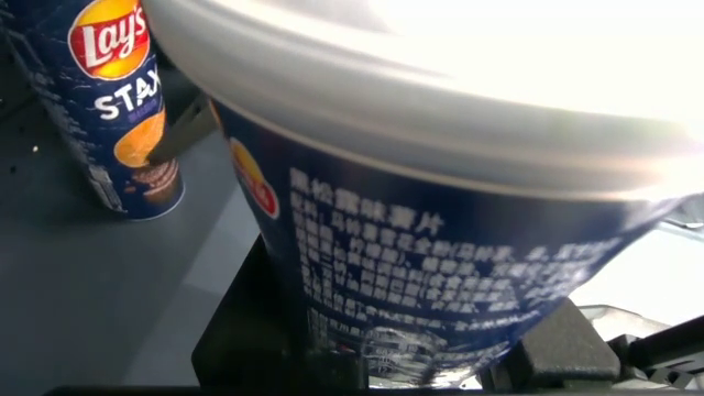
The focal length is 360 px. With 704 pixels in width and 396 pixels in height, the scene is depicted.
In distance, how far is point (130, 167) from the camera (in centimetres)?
25.1

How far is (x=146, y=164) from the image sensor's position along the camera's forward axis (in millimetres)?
260
